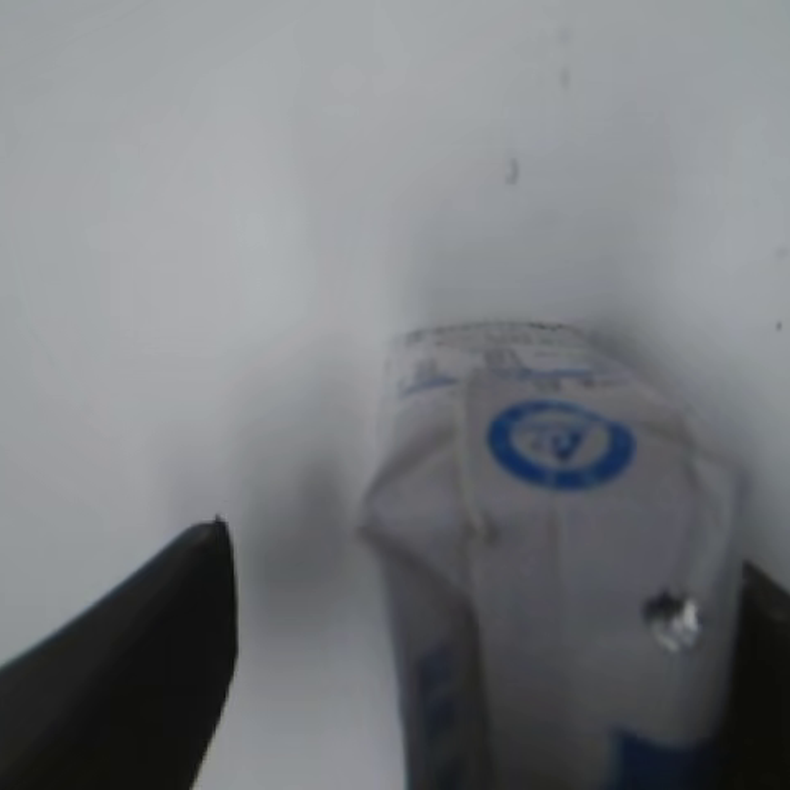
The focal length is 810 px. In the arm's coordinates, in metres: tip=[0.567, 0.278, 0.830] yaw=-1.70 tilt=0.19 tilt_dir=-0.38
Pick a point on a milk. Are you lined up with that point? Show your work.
Milk: at (550, 545)
Going straight down, the gripper lands at: (444, 607)
Offset right in the picture ≈ 0.008 m
Offset up in the picture ≈ 0.025 m
Picture right, in the arm's axes = (cos(yaw), sin(yaw)) = (cos(-1.70), sin(-1.70)) = (-0.129, -0.992)
Picture up, in the arm's axes = (-sin(yaw), cos(yaw)) = (0.992, -0.129)
Move = offset right × picture right + offset up × picture up = 0.008 × (-0.129, -0.992) + 0.025 × (0.992, -0.129) = (0.024, -0.011) m
New position = tip + move = (0.567, 0.278) + (0.024, -0.011) = (0.591, 0.267) m
Distance to move = √(0.024² + (-0.011)²) = 0.026 m
Lined up (within 0.02 m)? 0.026 ≥ 0.02, so no
